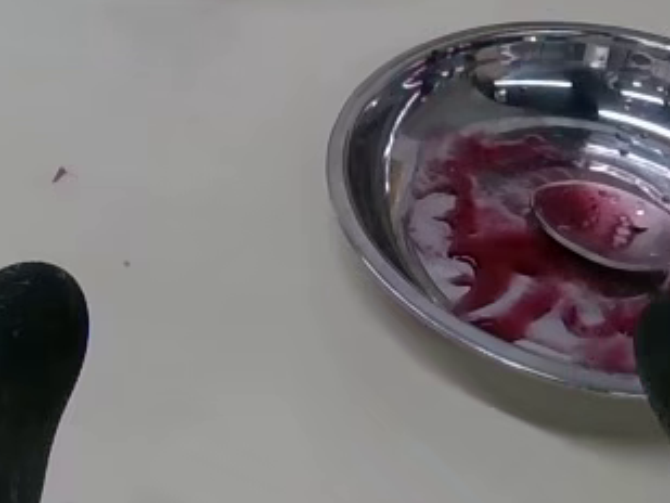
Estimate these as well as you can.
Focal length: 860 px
Tell which is farther away: the surface at (475, 144) or the surface at (330, 172). Farther: the surface at (475, 144)
Please determine how far apart the surface at (506, 209) and the surface at (330, 172) are. That's roughly 5.2 centimeters.
Tell me how far into the scene the surface at (506, 209) sits, measured from the camera. I'd say 23.9 centimeters.
Any idea how far the surface at (332, 243) is from the surface at (558, 313)? I'd say 6.1 centimeters.
The surface at (582, 50) farther than the surface at (558, 313) by? Looks like 5.0 centimeters.
Is the surface at (332, 243) or is the surface at (610, 445) the farther one from the camera? The surface at (332, 243), I'd say.
